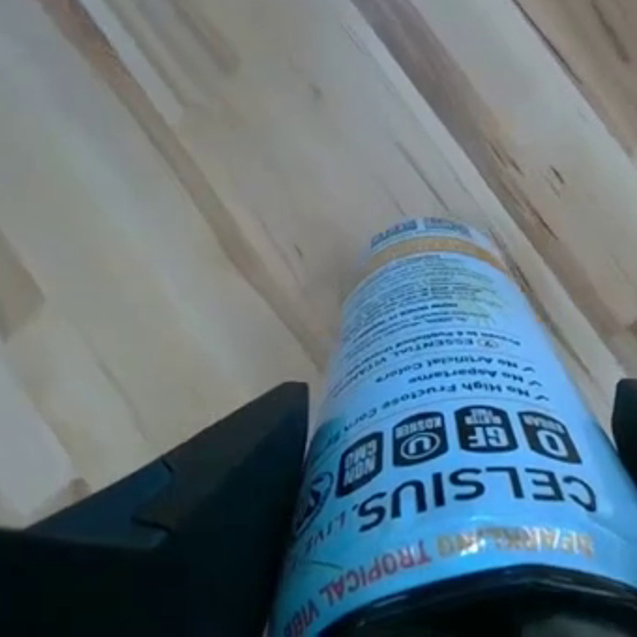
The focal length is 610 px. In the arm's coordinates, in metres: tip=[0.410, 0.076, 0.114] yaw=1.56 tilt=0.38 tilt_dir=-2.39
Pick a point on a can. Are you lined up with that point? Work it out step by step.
Can: at (478, 531)
Going straight down, the gripper lands at: (469, 404)
Error right in the picture ≈ 0.008 m
Error up in the picture ≈ -0.003 m
Picture right, in the arm's axes = (cos(yaw), sin(yaw)) = (cos(1.56), sin(1.56)) = (0.011, 1.000)
Picture up, in the arm's axes = (-sin(yaw), cos(yaw)) = (-1.000, 0.011)
Move = error right · picture right + error up · picture up = 0.008 · (0.011, 1.000) + (-0.003) · (-1.000, 0.011) = (0.003, 0.008) m
Target = tip + move = (0.410, 0.076) + (0.003, 0.008) = (0.413, 0.084) m
Distance to move = √(0.003² + 0.008²) = 0.009 m
Lined up (within 0.02 m)? 0.009 < 0.02, so yes
